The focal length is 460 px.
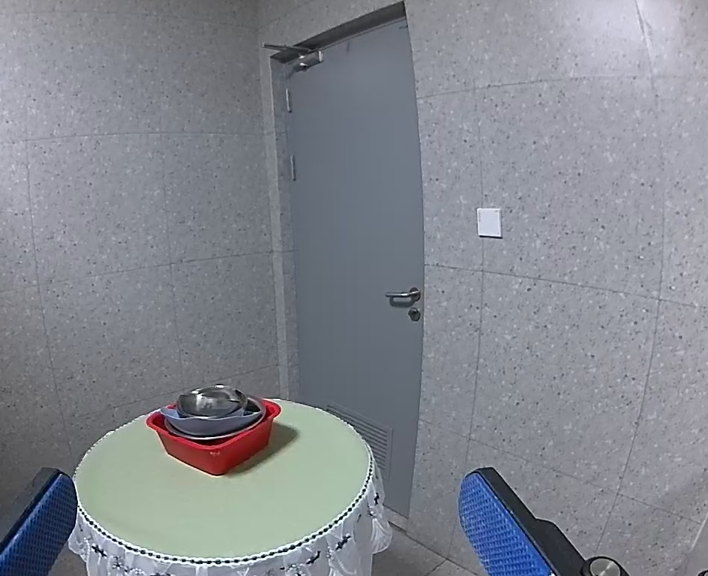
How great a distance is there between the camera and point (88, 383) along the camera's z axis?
168.4 centimetres

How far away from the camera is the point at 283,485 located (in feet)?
2.532

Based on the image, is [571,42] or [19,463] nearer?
[571,42]

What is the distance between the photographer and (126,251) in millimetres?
1769

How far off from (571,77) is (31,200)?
1905 millimetres

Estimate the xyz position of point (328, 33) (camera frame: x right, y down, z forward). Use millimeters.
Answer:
(-64, -1112, 1816)

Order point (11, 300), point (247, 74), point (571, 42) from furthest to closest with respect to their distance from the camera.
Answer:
1. point (247, 74)
2. point (11, 300)
3. point (571, 42)

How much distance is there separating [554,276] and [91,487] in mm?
1312

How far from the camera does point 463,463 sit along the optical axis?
1617 millimetres

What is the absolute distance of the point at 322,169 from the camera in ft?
6.823

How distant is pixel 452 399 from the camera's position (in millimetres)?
1638

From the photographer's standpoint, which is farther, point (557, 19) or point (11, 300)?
point (11, 300)

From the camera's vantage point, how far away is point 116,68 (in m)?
1.635

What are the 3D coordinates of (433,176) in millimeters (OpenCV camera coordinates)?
(285, -386, 1578)

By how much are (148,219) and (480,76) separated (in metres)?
1.425

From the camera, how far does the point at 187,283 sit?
199.8cm

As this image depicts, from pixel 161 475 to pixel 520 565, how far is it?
866mm

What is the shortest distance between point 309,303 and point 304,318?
94mm

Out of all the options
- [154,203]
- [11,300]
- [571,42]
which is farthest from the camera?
[154,203]

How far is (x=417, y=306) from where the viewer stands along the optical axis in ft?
5.863

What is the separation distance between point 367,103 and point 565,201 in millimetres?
929

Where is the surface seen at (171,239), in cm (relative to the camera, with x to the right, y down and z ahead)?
(-78.8, -22.7, 191.8)

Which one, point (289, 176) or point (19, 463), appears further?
point (289, 176)
